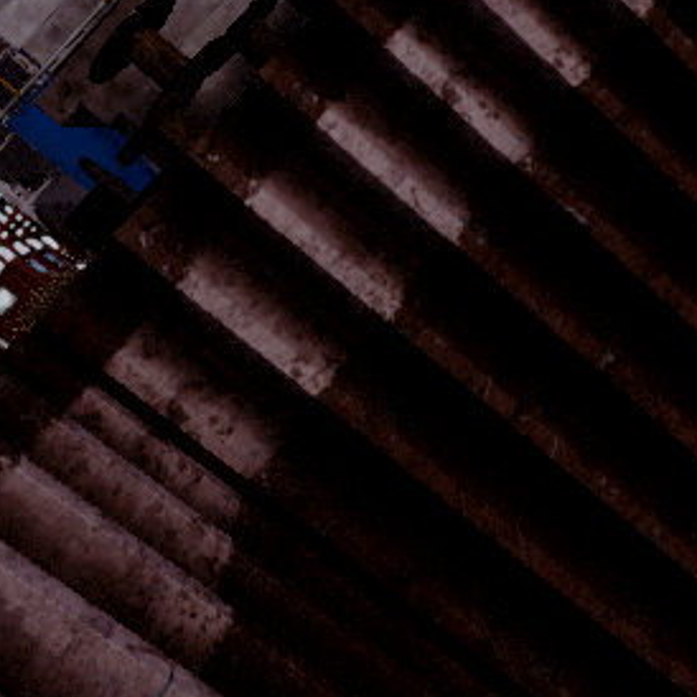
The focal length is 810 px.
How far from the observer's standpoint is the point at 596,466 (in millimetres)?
4292

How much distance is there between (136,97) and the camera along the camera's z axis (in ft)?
21.5

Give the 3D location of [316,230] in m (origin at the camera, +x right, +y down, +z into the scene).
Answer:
(-0.14, -0.59, 3.91)

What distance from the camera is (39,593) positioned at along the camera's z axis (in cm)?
239

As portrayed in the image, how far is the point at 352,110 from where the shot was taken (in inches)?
151

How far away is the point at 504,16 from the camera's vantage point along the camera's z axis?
3744 mm

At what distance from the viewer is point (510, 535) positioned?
4.31 meters

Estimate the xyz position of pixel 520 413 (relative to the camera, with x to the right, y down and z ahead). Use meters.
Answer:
(0.88, 0.30, 4.18)

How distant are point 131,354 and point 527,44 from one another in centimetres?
242

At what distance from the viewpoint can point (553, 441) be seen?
166 inches

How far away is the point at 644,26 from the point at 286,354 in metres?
2.44

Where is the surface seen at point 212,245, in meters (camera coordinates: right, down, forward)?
(-0.64, -0.52, 3.99)

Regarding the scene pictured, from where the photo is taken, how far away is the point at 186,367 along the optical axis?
408 cm

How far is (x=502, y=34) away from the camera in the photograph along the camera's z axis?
3.80 meters
